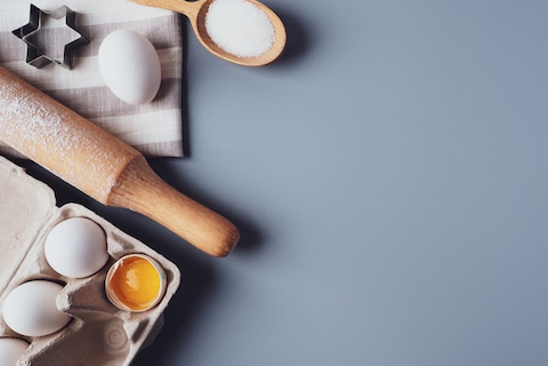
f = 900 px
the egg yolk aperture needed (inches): 1.5
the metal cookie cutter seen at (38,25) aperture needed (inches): 2.1
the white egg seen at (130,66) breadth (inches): 1.6
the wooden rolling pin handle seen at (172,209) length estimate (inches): 3.8
